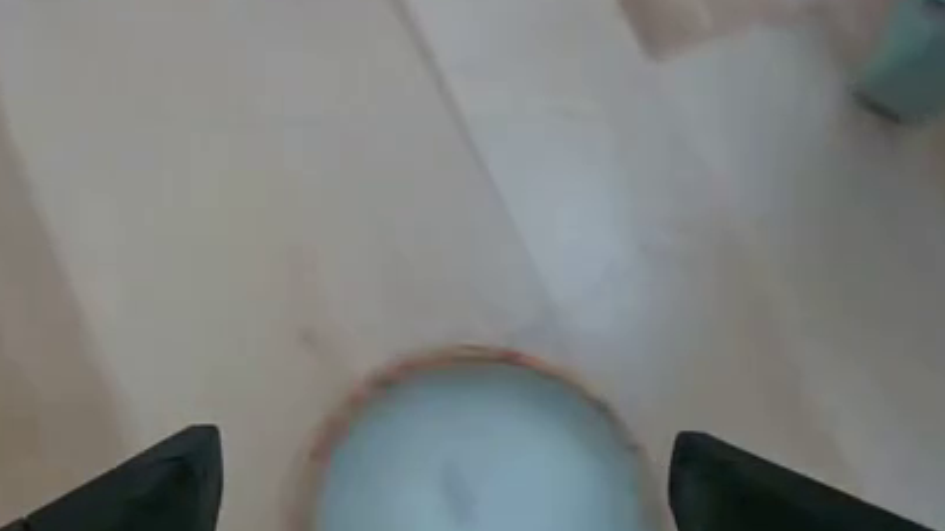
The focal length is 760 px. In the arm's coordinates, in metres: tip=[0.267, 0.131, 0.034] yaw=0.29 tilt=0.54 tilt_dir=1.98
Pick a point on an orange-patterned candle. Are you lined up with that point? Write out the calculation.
Orange-patterned candle: pixel (482, 527)
Where the gripper would land: (447, 461)
Error right in the image ≈ 0.006 m
Error up in the image ≈ -0.011 m
Image right, in the arm's axes = (cos(yaw), sin(yaw)) = (cos(0.29), sin(0.29)) = (0.958, 0.286)
Image up, in the arm's axes = (-sin(yaw), cos(yaw)) = (-0.286, 0.958)
Move = error right * image right + error up * image up = 0.006 * (0.958, 0.286) + (-0.011) * (-0.286, 0.958) = (0.009, -0.009) m
Goal = tip + move = (0.267, 0.131) + (0.009, -0.009) = (0.276, 0.122) m
Length of the move = sqrt(0.009^2 + (-0.009)^2) = 0.013 m
Lined up (within 0.02 m)? 0.013 < 0.02, so yes
